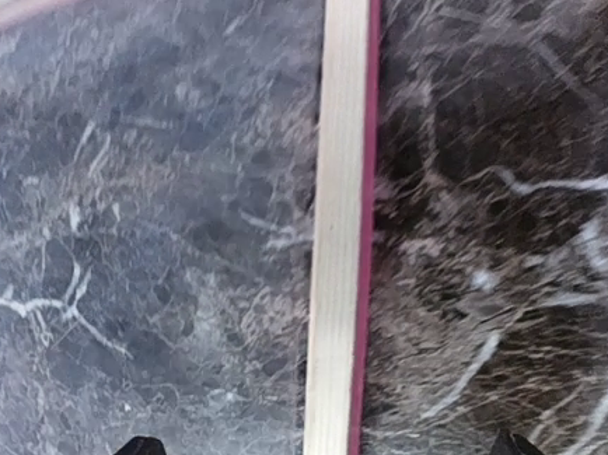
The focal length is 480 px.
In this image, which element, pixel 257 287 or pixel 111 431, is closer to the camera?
pixel 257 287

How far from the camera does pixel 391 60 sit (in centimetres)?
17.8

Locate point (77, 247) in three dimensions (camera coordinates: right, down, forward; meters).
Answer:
(-0.117, 0.010, 0.229)

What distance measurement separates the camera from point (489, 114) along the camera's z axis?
16.4cm

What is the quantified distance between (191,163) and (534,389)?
0.167m

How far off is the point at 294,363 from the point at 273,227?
54mm

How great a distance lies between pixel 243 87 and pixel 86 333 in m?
0.144

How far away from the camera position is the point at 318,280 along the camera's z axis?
0.543ft

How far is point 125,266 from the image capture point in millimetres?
217

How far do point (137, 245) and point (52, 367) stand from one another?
94mm

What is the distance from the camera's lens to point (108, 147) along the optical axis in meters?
0.226

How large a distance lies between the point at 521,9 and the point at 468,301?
0.377 ft

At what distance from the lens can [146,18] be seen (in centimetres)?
22.4

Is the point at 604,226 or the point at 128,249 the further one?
the point at 128,249

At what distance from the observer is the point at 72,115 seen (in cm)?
23.8

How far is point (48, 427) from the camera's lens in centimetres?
23.4

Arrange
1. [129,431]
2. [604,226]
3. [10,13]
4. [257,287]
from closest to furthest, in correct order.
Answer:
1. [604,226]
2. [257,287]
3. [129,431]
4. [10,13]

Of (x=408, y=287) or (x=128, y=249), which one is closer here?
(x=408, y=287)

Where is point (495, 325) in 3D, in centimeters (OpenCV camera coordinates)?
(6.7, 3.5, 15.9)

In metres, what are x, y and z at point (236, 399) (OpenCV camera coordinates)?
(-0.029, 0.072, 0.192)

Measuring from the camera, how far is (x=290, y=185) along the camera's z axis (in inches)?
7.45

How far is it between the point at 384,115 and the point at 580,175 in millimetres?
77

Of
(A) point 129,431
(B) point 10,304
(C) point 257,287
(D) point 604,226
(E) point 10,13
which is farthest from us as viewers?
(E) point 10,13
